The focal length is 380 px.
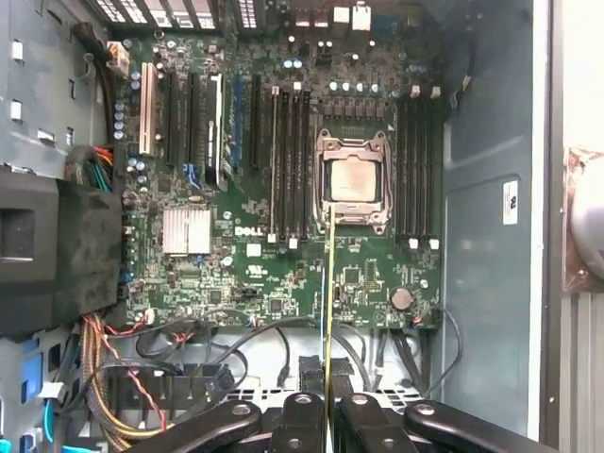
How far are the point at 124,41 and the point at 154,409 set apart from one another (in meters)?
0.334

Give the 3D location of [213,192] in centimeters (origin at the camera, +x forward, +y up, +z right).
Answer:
(36.3, 3.9, -8.4)

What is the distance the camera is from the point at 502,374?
0.879 feet

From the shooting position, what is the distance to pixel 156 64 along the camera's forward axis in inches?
14.19

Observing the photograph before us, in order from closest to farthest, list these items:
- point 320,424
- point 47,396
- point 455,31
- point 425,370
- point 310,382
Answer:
point 320,424, point 310,382, point 47,396, point 455,31, point 425,370

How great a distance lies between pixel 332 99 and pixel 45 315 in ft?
0.984

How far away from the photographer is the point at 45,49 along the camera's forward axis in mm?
265

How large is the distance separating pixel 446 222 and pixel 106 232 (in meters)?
0.310

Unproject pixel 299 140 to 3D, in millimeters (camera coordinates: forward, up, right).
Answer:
(366, 90, -1)

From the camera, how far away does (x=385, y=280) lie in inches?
14.60

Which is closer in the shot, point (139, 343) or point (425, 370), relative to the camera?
point (139, 343)

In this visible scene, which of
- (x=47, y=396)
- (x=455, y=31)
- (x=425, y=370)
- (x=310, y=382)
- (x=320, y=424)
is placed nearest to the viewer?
(x=320, y=424)

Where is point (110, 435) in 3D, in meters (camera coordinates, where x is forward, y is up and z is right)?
(0.269, -0.148, -0.138)

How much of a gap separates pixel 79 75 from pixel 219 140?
0.136m

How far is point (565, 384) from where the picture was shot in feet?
1.341

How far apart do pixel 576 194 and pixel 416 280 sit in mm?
200

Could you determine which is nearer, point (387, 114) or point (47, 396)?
point (47, 396)

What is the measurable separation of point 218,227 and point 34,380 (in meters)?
0.185

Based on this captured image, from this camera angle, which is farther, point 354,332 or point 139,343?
point 354,332

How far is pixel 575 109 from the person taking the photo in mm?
404

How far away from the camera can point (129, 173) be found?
13.87 inches

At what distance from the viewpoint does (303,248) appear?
367 mm

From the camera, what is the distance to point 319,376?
14.3 centimetres
